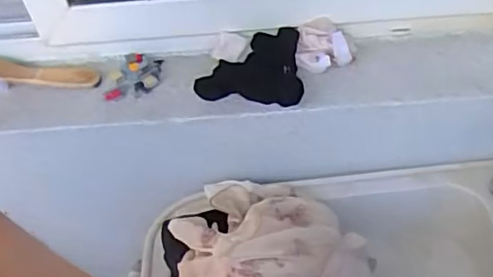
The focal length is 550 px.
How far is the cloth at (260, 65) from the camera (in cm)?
81.0
